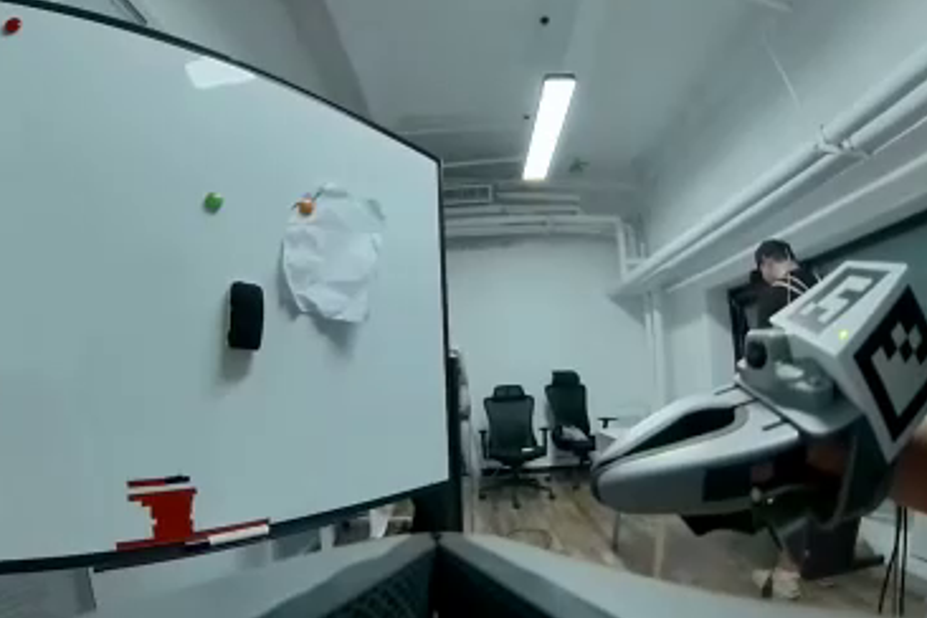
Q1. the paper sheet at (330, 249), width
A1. It's about 0.185 meters across.

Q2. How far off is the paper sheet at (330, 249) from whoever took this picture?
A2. It's 0.714 meters away.

